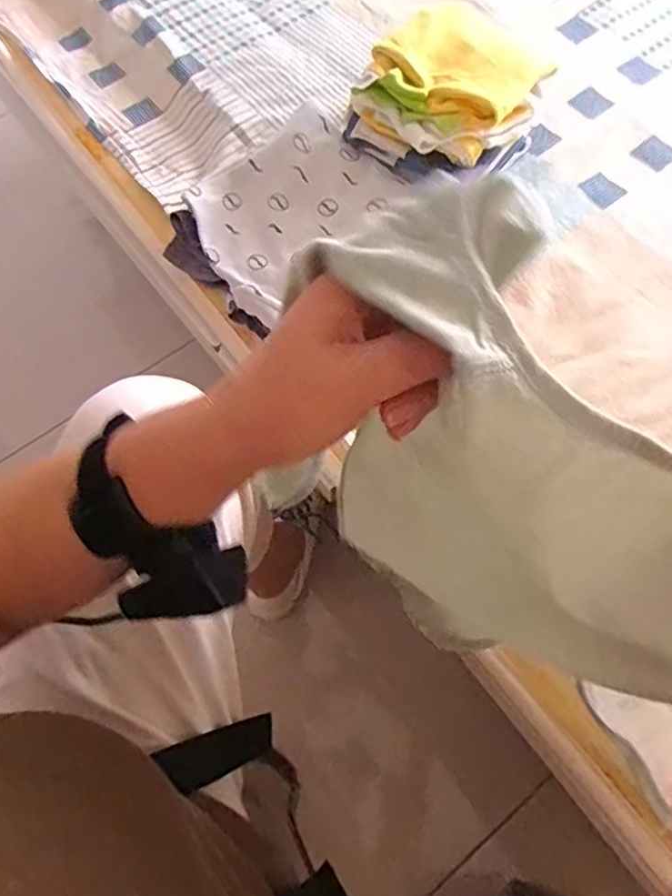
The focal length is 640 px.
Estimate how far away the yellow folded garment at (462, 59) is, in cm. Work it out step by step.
Edge pixels: (394, 30), (512, 114)
Actual size ~ 12.6 cm
Size in the image = sqrt((512 - 394)**2 + (114 - 30)**2) = 145 px
Distance from the camera = focal length * actual size / size in the image = 640 * 12.6 / 145 = 55.6 cm
